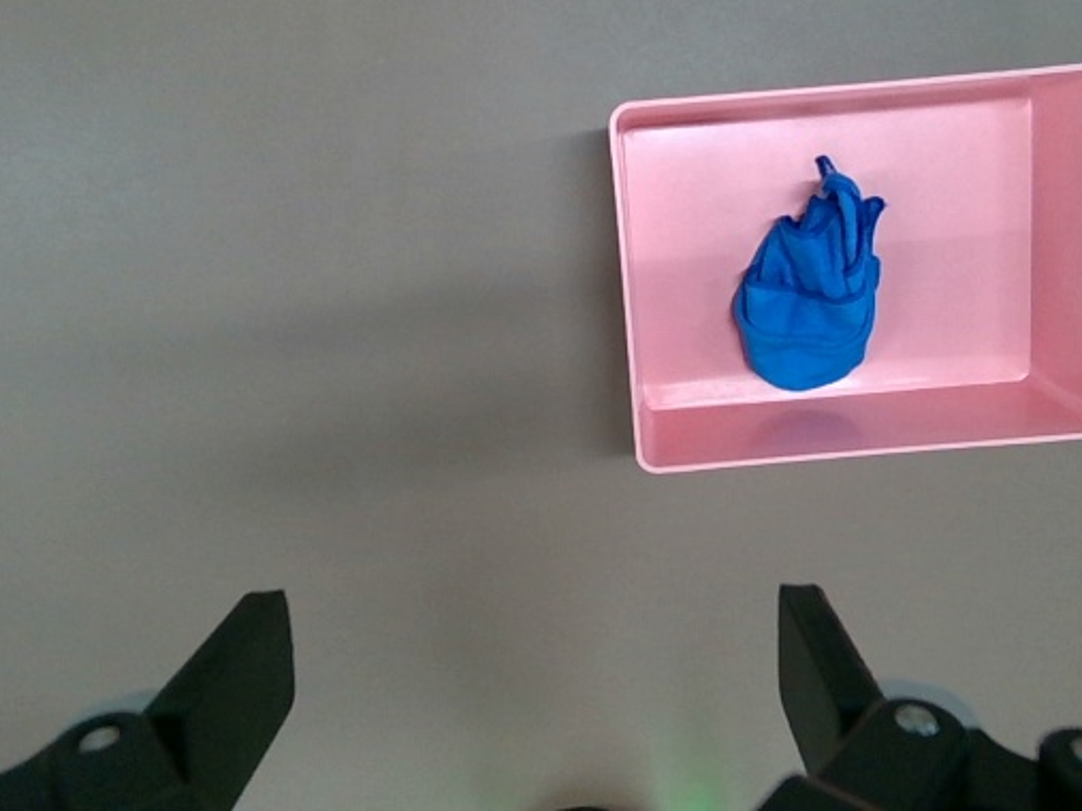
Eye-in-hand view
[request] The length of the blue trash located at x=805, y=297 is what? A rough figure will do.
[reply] around 0.15 meters
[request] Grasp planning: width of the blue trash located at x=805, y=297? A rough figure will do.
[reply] around 0.09 meters
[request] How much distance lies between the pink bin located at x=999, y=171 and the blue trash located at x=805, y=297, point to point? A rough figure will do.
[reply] around 0.17 meters
